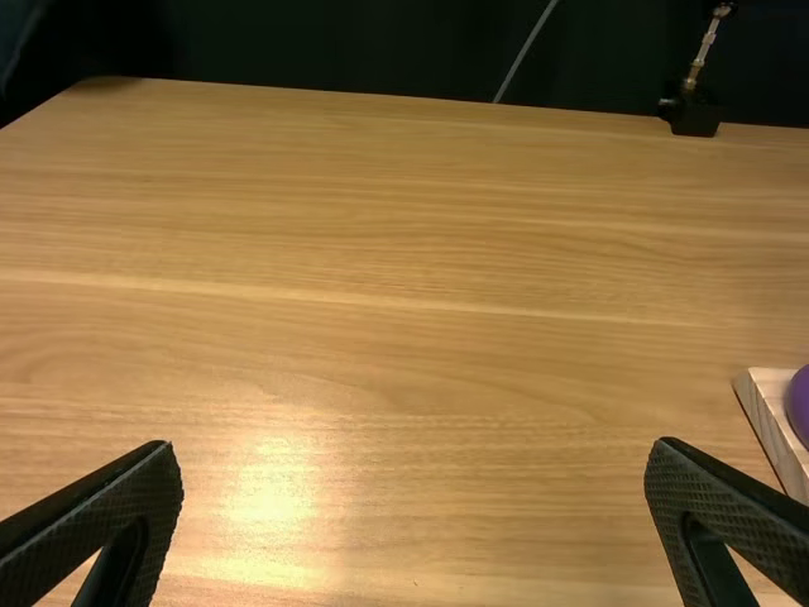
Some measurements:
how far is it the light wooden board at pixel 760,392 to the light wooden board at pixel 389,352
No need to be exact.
196 mm
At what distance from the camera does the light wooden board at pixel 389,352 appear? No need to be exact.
282 mm
